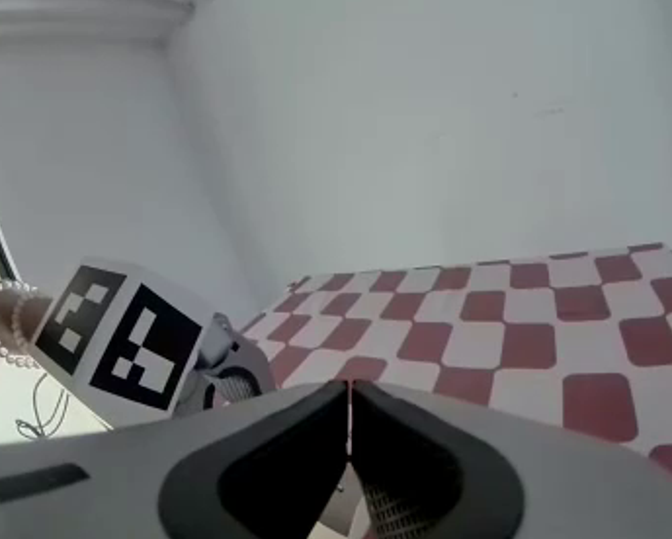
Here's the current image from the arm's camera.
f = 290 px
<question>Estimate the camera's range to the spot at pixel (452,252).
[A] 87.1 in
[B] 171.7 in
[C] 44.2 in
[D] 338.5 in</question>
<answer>[C]</answer>
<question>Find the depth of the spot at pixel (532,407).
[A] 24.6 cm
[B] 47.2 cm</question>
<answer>[A]</answer>
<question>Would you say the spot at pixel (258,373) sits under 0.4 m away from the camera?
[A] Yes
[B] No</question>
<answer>[A]</answer>
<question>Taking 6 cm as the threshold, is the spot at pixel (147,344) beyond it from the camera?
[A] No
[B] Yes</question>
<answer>[B]</answer>
